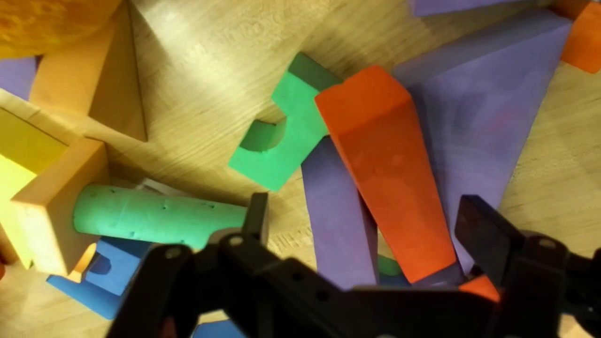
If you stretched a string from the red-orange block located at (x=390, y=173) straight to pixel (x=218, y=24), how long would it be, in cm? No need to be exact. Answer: 13 centimeters
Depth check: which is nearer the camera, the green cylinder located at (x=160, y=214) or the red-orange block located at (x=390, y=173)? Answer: the red-orange block
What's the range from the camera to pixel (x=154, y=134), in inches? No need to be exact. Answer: 10 inches
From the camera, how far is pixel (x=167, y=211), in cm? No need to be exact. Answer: 25 centimeters
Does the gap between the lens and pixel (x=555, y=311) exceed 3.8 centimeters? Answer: yep
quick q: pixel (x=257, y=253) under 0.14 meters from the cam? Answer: yep
